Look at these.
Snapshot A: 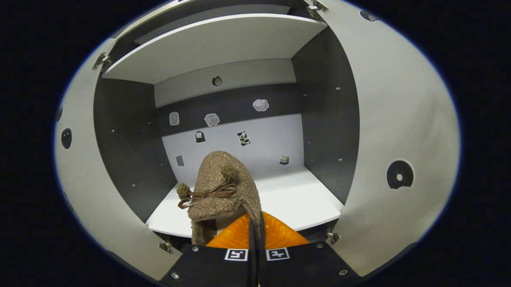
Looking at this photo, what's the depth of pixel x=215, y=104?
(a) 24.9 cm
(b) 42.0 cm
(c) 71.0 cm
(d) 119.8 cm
(b)
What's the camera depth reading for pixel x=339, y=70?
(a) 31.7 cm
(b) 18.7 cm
(b)
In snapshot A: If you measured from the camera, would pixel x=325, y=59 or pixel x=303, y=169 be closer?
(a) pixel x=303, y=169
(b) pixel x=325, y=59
(b)
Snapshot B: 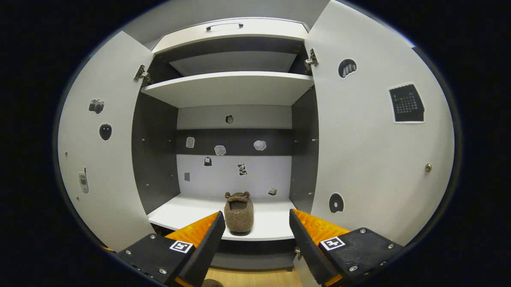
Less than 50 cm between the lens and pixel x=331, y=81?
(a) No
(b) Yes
(b)
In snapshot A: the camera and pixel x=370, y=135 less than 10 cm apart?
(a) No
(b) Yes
(a)
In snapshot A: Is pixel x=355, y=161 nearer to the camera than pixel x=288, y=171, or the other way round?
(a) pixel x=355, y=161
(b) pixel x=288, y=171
(a)
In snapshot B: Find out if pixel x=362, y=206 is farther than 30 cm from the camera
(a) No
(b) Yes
(a)
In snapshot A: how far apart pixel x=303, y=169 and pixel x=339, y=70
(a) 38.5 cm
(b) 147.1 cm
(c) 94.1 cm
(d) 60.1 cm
(a)
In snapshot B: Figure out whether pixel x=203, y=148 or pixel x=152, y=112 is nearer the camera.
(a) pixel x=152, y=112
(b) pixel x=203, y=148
(a)
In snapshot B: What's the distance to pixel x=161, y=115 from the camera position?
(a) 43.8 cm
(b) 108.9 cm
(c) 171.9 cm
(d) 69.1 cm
(a)
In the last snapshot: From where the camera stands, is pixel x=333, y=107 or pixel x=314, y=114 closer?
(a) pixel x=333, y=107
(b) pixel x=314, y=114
(a)
